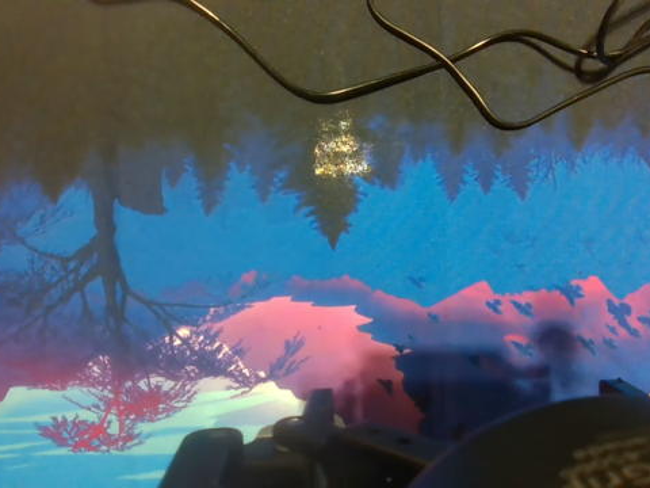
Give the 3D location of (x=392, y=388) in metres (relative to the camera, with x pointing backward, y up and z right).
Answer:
(-0.426, -0.101, 0.047)

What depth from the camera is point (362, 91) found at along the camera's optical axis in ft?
1.385

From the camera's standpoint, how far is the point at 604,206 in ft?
1.364

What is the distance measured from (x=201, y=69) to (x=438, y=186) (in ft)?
0.600

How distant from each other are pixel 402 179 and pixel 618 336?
185mm

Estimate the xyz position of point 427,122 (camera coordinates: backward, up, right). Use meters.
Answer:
(-0.422, 0.084, 0.071)

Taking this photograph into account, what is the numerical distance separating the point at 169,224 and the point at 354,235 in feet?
0.422

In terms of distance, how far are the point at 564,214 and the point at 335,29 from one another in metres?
0.204

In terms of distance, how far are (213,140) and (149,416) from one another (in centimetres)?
19.8

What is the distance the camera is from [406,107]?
1.388ft

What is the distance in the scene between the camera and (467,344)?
1.387ft

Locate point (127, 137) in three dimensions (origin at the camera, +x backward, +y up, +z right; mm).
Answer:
(-434, 74, -136)

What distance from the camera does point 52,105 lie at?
1.431ft

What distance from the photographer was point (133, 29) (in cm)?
43.2

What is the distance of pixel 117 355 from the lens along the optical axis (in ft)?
1.435

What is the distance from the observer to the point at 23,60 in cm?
43.6

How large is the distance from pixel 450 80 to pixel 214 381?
26.6cm

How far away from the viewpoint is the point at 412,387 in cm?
42.5
